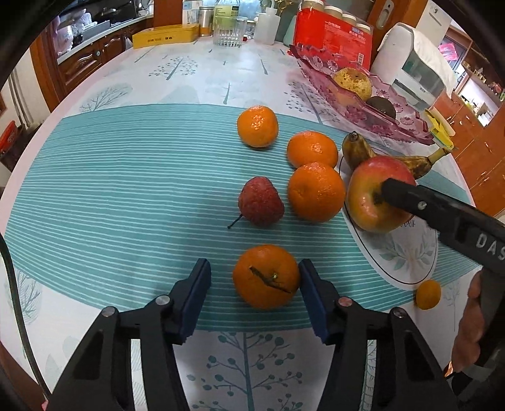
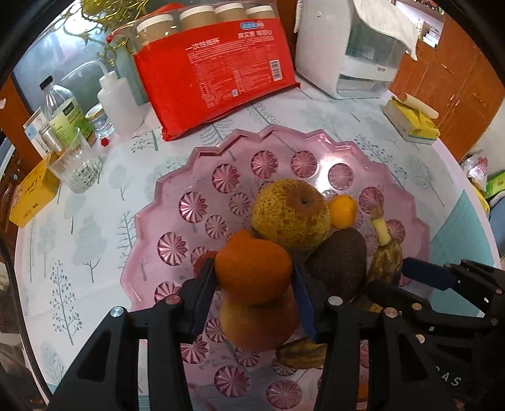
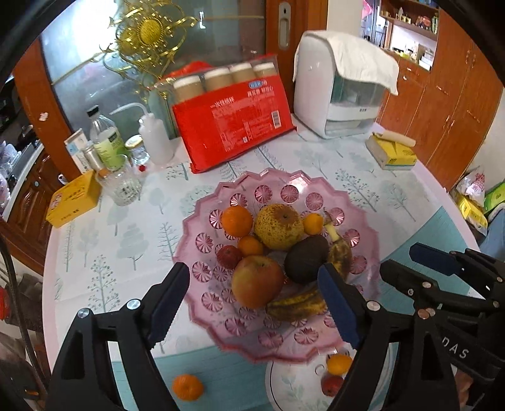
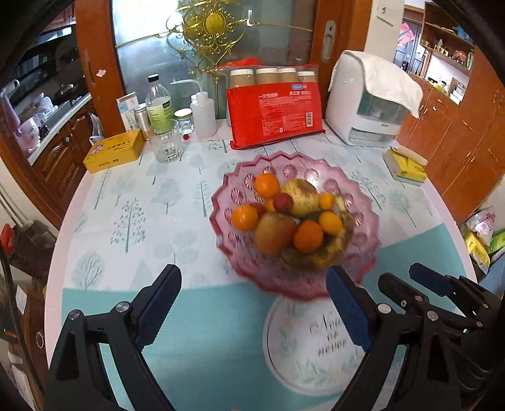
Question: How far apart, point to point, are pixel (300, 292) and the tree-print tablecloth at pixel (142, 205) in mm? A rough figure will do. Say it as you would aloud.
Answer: Three hundred forty-five millimetres.

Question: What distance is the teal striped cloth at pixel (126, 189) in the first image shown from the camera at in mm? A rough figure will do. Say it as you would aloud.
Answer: One hundred forty millimetres.

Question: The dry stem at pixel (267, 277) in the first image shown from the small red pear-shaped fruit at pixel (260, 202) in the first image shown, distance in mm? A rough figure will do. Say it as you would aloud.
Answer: Forty-nine millimetres.

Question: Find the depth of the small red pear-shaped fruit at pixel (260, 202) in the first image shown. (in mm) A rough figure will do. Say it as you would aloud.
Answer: One hundred twenty-five millimetres.

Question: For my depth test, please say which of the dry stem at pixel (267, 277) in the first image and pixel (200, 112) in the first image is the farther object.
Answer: Pixel (200, 112) in the first image.

